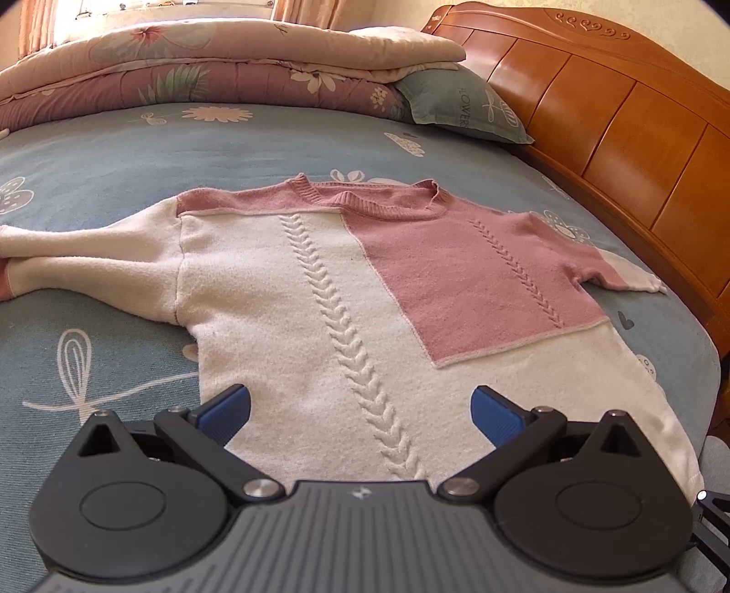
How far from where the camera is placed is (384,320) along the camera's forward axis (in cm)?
24.8

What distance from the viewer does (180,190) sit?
1.031 feet

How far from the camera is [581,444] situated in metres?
0.081

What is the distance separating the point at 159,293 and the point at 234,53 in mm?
727

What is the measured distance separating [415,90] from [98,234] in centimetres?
87.0

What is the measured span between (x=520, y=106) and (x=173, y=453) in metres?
1.241

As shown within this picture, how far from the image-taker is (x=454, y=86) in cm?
76.2

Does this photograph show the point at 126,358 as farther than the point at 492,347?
No

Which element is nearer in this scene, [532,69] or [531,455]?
[531,455]

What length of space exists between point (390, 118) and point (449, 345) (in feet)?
2.589

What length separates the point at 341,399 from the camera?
0.627 feet

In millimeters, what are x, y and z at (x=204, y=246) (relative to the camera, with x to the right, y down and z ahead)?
(-129, -51, 255)

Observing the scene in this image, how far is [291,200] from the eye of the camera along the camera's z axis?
344mm

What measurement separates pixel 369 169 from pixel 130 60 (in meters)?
0.645

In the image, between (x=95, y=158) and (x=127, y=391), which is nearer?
(x=127, y=391)

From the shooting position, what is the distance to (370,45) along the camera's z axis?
0.706 metres

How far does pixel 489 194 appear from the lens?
21.85 inches

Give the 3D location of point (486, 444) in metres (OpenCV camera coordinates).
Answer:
(0.076, 0.083, 0.187)

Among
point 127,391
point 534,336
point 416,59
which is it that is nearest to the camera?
point 127,391

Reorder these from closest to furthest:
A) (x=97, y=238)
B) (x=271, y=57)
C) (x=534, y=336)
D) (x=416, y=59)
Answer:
(x=97, y=238) → (x=534, y=336) → (x=271, y=57) → (x=416, y=59)

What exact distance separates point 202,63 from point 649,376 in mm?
996

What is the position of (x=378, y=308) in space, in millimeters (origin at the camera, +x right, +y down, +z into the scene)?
(13, 0, 257)

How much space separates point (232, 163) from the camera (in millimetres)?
395
